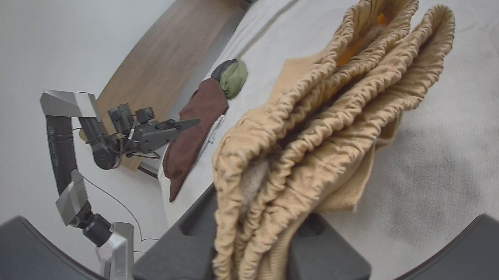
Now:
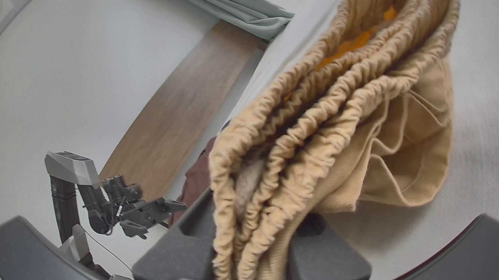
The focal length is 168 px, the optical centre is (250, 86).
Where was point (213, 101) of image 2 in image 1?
[196, 52]
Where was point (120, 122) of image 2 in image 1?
[101, 72]
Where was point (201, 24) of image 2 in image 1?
out of view
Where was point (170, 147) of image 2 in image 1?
[154, 95]
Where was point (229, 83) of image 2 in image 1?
[212, 36]
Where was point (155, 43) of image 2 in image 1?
out of view
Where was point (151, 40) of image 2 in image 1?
out of view
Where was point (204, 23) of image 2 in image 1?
out of view
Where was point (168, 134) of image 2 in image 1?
[151, 83]
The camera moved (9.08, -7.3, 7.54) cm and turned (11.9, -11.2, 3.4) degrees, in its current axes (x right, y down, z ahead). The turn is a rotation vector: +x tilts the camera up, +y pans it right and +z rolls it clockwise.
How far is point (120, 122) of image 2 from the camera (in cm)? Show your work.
Match in image 1: (101, 72)
Lens distortion: too large to triangulate
Estimated depth ~ 85.5 cm
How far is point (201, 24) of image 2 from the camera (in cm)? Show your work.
Match in image 1: out of view, so can't triangulate
Estimated depth ~ 130.6 cm
